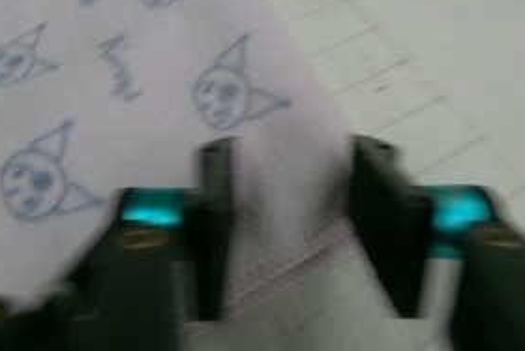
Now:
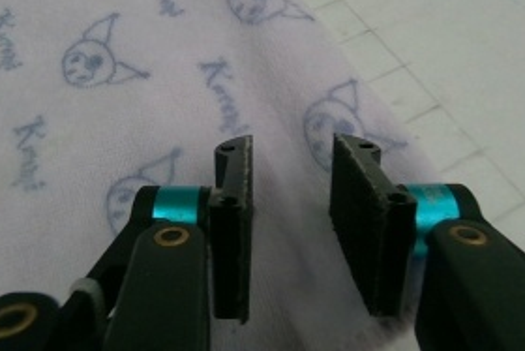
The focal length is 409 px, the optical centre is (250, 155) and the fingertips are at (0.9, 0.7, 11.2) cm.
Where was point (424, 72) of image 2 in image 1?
[394, 32]
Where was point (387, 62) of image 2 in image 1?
[356, 26]
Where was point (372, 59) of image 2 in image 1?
[345, 23]
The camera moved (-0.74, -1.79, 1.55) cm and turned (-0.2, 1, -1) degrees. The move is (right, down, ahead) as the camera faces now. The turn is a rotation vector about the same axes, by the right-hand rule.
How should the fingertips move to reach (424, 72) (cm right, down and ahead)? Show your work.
Match in image 1: (394, 32)
Lens distortion: small
Corrected for the turn = (394, 32) rotated by (0.2, -1, 1) degrees = (388, 34)
Disparity in y = 34 − 72 = -38 px
Pixels from centre = 34 − 155 = -121 px
Depth = (focal length × move down − pixels from centre × move ahead) ÷ disparity = (409 × (-1.79) − (-121) × 1.55) ÷ (-38) = (-732.11 − (-187.55)) ÷ (-38) = -544.56 ÷ (-38) = 14.3 cm
Right of the camera = (x − centre x) × depth ÷ focal length = (424 − 250) × 14.3 ÷ 409 = 6.1 cm
Down from the camera = (y − centre y) × depth ÷ focal length = (72 − 155) × 14.3 ÷ 409 = -2.9 cm
Offset = (right, down, depth) − fingertips = (6.1, -2.9, 14.3) − (0.9, 0.7, 11.2) = (5.2, -3.6, 3.1) cm
Would closing now pinch that exact spot? no
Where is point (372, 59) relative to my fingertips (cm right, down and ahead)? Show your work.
Match in image 1: (345, 23)
Lens distortion: small
Corrected for the turn = (345, 23) rotated by (0.2, -1, 1) degrees = (340, 24)
Disparity in y = 24 − 59 = -35 px
Pixels from centre = 24 − 155 = -131 px
Depth = (focal length × move down − pixels from centre × move ahead) ÷ disparity = (409 × (-1.79) − (-131) × 1.55) ÷ (-35) = (-732.11 − (-203.05)) ÷ (-35) = -529.06 ÷ (-35) = 15.1 cm
Right of the camera = (x − centre x) × depth ÷ focal length = (372 − 250) × 15.1 ÷ 409 = 4.5 cm
Down from the camera = (y − centre y) × depth ÷ focal length = (59 − 155) × 15.1 ÷ 409 = -3.5 cm
Offset = (right, down, depth) − fingertips = (4.5, -3.5, 15.1) − (0.9, 0.7, 11.2) = (3.6, -4.2, 3.9) cm
Would closing now pinch that exact spot? no
